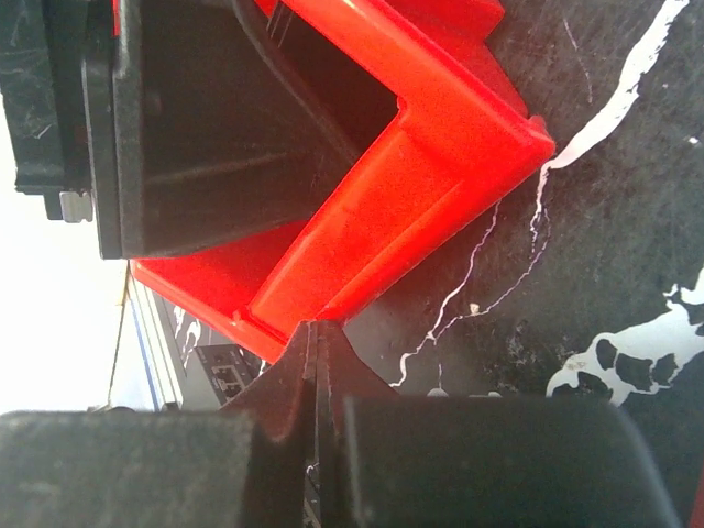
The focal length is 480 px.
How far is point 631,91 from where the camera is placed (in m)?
0.11

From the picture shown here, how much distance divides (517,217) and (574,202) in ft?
0.05

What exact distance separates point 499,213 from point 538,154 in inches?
1.67

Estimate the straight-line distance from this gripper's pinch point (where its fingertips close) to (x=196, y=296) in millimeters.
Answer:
46

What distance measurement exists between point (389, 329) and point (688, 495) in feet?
0.31

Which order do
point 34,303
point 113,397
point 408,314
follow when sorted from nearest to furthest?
point 408,314 → point 34,303 → point 113,397

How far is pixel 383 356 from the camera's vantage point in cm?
17.3

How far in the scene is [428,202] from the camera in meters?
0.11

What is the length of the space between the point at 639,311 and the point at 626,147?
0.118 feet

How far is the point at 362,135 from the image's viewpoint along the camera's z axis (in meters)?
0.14

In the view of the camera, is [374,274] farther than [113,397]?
No

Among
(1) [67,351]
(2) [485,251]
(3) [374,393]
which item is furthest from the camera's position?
(1) [67,351]

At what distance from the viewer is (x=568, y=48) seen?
0.393 ft

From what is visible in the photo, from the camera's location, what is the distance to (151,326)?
1.517 ft

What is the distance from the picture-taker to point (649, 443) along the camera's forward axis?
0.10 m

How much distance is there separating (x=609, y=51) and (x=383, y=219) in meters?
0.06

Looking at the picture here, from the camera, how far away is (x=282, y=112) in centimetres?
12.3

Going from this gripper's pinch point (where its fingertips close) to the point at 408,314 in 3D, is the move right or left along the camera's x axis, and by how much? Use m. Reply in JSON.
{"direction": "right", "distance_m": 0.029}

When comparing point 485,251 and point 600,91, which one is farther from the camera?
point 485,251

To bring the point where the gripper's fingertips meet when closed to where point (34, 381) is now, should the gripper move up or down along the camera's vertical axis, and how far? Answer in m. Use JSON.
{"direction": "down", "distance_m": 0.129}

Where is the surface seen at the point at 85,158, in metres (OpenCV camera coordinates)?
(-0.065, -0.026, 0.113)

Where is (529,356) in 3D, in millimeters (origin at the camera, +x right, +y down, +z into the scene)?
(46, 24, 126)

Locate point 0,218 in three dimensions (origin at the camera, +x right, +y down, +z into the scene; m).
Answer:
(-0.346, -0.045, 0.447)

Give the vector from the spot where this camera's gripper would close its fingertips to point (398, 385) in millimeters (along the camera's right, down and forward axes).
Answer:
(26, 22, 18)

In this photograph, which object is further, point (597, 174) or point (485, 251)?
point (485, 251)

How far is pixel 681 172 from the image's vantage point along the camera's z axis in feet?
0.33

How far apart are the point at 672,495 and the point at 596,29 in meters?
0.10
